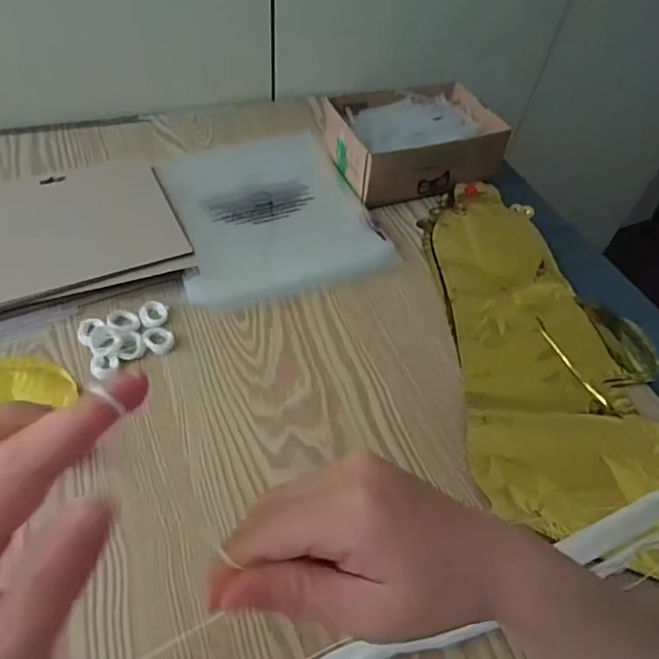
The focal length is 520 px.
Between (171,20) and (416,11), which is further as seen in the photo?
(416,11)

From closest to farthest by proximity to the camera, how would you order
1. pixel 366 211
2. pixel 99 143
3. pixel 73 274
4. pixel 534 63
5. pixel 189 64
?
pixel 73 274, pixel 366 211, pixel 99 143, pixel 189 64, pixel 534 63

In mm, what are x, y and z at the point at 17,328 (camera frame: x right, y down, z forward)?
(-269, -1, 445)

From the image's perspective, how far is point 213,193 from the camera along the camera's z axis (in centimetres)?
56.8

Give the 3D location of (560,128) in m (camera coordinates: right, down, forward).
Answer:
(0.426, -0.371, 0.955)

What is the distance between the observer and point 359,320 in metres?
0.49

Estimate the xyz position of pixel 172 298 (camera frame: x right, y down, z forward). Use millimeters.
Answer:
(-146, -29, 482)

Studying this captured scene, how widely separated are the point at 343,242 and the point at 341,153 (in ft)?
0.40

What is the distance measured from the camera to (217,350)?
45.5 cm

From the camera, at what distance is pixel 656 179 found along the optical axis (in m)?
1.30

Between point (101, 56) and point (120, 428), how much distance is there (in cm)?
52.3

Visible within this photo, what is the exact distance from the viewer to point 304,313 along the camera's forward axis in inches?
19.27

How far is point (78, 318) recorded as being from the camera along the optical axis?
461 millimetres

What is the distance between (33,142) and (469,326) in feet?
1.80

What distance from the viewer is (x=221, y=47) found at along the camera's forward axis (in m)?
0.72

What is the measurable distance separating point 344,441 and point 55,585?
28.7 cm

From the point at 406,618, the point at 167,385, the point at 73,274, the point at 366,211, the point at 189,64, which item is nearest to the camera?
the point at 406,618

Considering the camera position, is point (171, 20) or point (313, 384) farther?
point (171, 20)

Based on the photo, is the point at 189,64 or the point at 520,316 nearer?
the point at 520,316

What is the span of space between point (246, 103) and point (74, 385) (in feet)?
1.60

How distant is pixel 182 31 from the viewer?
69.8 cm

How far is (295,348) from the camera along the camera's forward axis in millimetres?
463

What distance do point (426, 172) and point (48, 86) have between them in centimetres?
48.4
